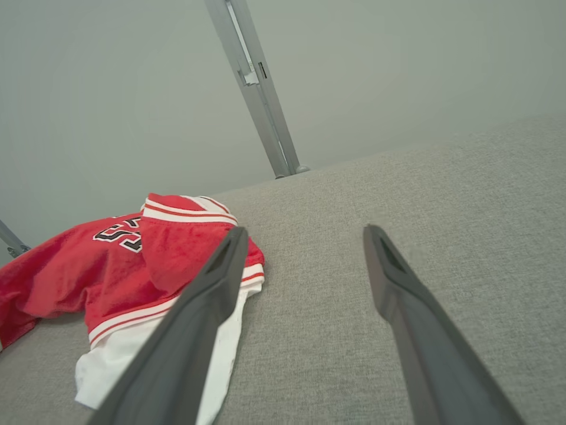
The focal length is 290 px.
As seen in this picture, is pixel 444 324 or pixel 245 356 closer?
pixel 444 324

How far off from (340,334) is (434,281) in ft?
0.253

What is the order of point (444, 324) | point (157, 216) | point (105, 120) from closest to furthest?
point (444, 324) → point (157, 216) → point (105, 120)

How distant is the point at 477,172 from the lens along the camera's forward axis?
0.291 m

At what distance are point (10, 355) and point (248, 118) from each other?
58.0cm

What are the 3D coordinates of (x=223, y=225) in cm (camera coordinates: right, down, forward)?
(-5.3, 1.1, 26.3)

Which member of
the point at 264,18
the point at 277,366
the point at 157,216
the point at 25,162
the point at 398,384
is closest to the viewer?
the point at 398,384

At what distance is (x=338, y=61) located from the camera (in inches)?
24.03

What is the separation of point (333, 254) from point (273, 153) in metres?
0.524

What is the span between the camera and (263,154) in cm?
74.3

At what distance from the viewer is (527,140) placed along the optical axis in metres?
0.313

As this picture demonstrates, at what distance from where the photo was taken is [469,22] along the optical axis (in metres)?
0.538

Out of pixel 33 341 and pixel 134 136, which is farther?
pixel 134 136

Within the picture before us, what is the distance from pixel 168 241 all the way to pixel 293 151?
0.531 metres

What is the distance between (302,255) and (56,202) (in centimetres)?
95.7

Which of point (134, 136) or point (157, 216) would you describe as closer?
point (157, 216)

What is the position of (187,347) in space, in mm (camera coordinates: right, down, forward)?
(-21, 30, 65)

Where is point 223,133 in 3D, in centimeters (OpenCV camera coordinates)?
(-14.7, -19.5, 71.9)

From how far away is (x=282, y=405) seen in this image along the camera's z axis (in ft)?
0.560

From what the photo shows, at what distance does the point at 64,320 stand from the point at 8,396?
77mm

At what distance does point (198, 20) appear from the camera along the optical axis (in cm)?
59.0

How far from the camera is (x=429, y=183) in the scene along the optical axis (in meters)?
0.298

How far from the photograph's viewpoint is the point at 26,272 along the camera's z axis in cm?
30.3
